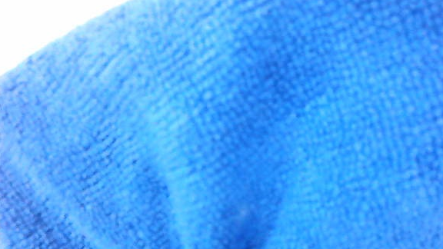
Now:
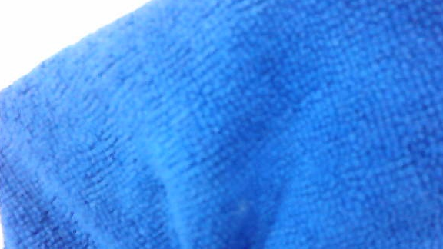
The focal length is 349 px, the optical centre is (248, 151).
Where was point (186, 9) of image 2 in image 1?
moved
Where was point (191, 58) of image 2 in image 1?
moved
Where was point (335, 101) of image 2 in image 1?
moved
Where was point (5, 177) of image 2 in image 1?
out of view
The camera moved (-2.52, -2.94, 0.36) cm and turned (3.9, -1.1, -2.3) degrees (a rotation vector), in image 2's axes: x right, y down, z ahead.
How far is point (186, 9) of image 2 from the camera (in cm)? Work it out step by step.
Same point in image 1: it moved, so can't triangulate
Estimated depth ~ 8.0 cm
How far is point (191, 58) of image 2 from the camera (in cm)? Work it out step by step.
Same point in image 1: it moved, so can't triangulate
Estimated depth ~ 8.0 cm
